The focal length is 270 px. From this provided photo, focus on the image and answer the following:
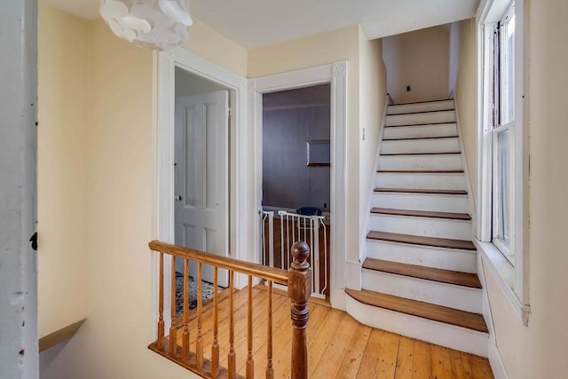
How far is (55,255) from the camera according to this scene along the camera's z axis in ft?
6.63

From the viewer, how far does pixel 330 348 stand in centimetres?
186

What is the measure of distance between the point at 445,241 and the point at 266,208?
15.0ft

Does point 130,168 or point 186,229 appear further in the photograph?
point 186,229

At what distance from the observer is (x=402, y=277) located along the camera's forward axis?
7.11 feet

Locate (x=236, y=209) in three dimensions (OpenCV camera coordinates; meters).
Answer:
(-0.48, 0.20, 2.68)

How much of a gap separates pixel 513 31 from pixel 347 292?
212 cm

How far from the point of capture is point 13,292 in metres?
0.32

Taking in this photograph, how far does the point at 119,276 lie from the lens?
2045mm

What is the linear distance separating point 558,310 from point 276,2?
2.24 metres

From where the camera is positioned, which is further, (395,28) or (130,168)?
(395,28)

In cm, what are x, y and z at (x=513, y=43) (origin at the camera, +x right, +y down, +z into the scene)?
(140, -89, 163)

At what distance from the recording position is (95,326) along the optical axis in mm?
2186

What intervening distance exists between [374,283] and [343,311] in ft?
1.18

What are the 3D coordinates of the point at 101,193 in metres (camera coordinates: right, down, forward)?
(-1.44, 0.04, 2.12)

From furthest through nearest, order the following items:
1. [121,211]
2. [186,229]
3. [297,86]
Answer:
1. [186,229]
2. [297,86]
3. [121,211]

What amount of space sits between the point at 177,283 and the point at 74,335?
0.92 m

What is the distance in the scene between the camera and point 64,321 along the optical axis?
209cm

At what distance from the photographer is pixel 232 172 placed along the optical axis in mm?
2678

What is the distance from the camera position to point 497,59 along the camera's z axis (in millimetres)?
1845

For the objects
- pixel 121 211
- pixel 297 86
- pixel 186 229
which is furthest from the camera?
pixel 186 229

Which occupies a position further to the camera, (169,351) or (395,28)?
(395,28)

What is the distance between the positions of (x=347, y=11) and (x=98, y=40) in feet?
6.39
